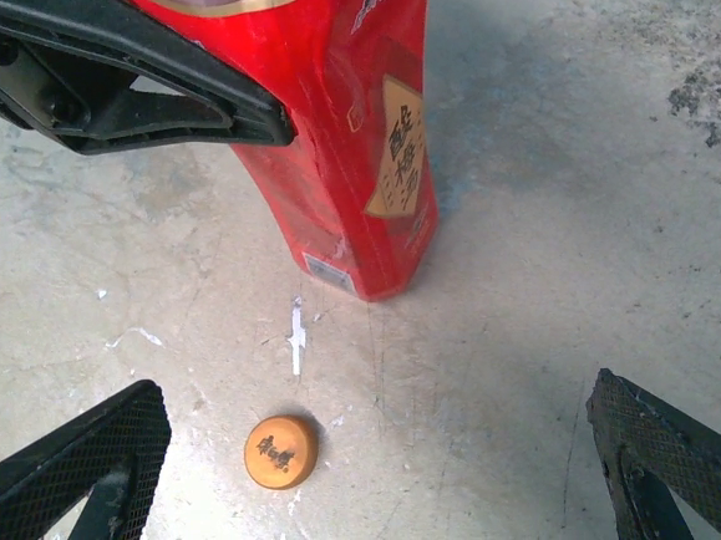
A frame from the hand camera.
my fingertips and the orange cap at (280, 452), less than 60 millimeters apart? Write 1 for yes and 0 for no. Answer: 0
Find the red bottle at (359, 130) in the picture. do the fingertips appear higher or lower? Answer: In the picture, the fingertips appear lower than the red bottle at (359, 130).
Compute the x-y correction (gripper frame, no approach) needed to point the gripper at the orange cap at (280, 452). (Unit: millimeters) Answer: To center the orange cap at (280, 452) on the tool axis, the gripper moves 40 millimeters to the left and 102 millimeters down.
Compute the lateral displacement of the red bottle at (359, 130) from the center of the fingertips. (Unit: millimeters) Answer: 5 millimeters to the left to line up with the red bottle at (359, 130).
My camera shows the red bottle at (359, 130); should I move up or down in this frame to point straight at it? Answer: Up.
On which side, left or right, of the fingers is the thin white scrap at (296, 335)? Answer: Should be left.
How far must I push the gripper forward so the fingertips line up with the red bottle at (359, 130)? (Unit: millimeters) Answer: 46 millimeters in the pointing direction.
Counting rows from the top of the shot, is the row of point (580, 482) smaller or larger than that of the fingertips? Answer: The row number is larger for point (580, 482).
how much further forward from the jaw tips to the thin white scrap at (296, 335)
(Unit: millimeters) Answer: 117 millimeters.
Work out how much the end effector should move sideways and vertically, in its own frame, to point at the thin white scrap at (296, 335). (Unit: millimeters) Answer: The alignment correction needed for the thin white scrap at (296, 335) in the tool frame is 38 millimeters to the left and 77 millimeters down.
